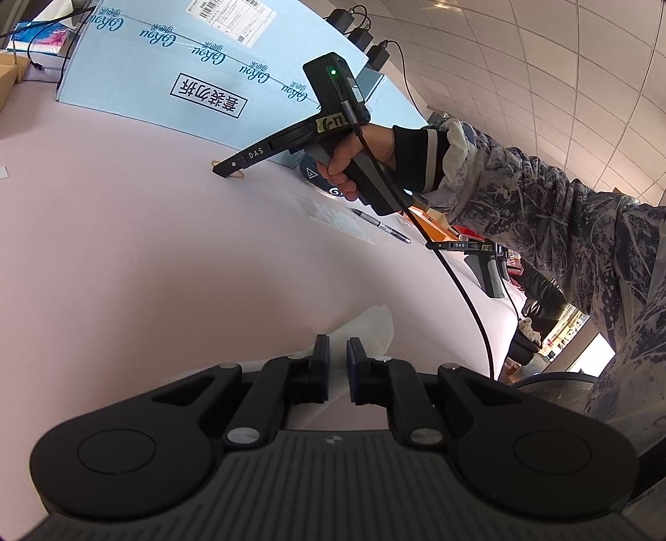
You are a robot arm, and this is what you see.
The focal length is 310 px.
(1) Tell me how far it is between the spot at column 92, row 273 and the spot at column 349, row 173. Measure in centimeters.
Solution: 25.3 centimeters
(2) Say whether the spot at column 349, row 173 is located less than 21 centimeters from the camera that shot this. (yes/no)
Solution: no
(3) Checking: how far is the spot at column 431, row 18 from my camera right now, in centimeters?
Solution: 256.3 centimeters
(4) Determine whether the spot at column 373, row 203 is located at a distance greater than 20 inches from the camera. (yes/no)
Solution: no
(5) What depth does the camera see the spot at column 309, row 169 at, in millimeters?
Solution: 535 millimeters
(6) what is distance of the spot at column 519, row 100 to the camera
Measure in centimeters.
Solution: 310.0 centimeters
